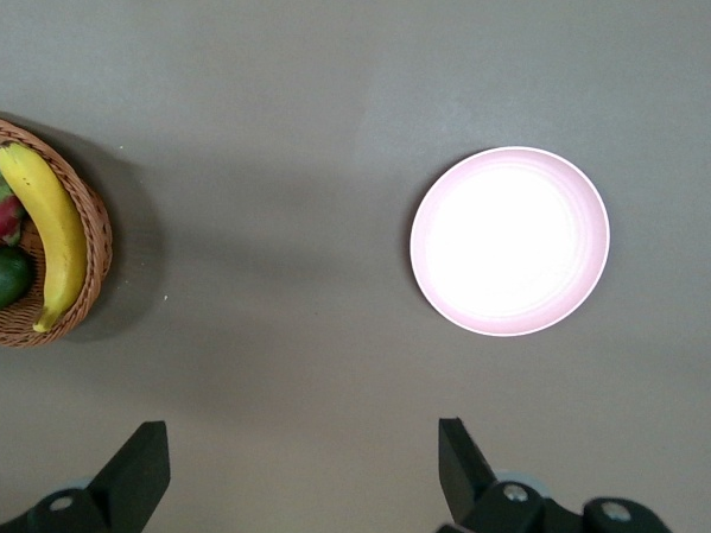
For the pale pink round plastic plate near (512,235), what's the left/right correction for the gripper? right by 7.8 in
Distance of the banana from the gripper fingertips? ~16.4 in
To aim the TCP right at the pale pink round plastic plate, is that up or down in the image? up
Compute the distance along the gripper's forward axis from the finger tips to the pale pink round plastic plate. ~12.6 in
